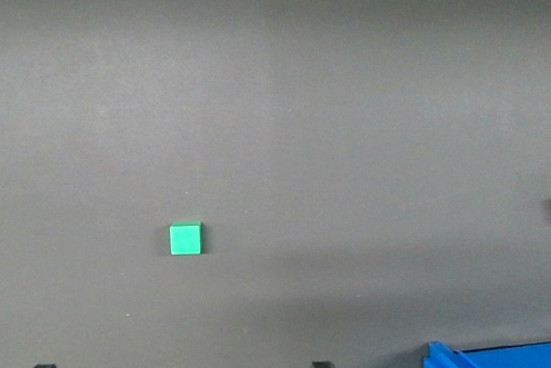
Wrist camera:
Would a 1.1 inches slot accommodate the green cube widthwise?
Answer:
no
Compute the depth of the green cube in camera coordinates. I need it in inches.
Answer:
21.7 inches
